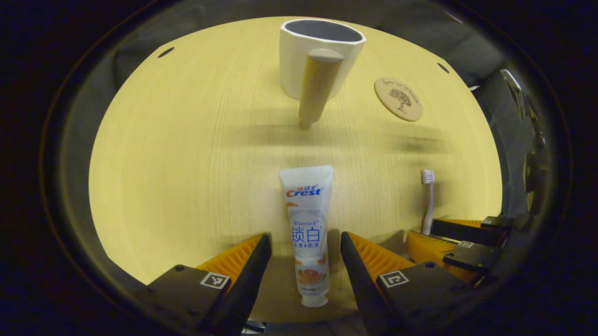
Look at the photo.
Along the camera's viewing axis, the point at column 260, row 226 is 14 centimeters out.
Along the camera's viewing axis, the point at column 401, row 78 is 20 centimeters out.
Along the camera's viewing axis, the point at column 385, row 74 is 20 centimeters out.
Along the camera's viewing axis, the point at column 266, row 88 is 17 centimeters out.
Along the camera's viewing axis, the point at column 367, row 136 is 16 centimeters out.
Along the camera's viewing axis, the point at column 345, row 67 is 12 centimeters out.
